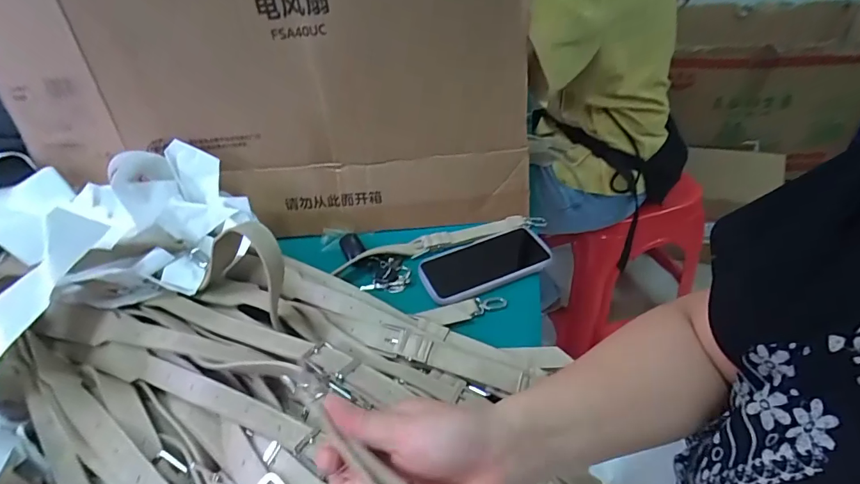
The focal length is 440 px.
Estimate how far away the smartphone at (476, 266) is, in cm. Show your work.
Opposite edges: (424, 287), (546, 245)
Actual span across the view ≈ 17.0 cm
Apparent span = √((546 − 424)² + (287 − 245)²) = 129 px
Depth = focal length × actual span ÷ apparent span = 440 × 17.0 ÷ 129 = 58.0 cm
